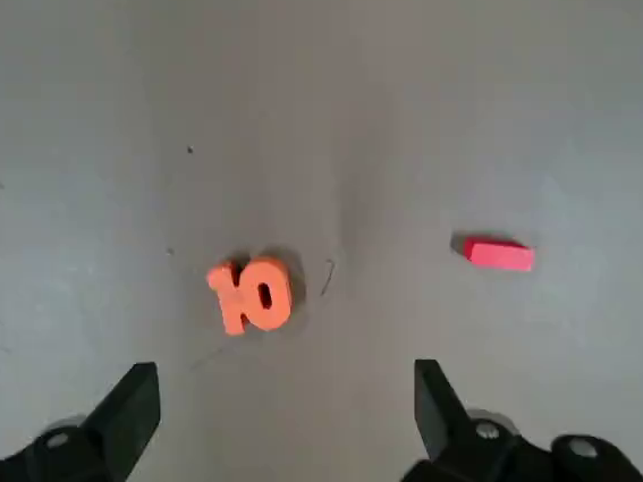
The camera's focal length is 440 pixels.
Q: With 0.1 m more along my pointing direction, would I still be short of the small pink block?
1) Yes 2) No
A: 2
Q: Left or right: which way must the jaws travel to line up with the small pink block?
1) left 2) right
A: 2
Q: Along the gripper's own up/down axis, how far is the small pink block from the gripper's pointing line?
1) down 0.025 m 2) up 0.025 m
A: 2
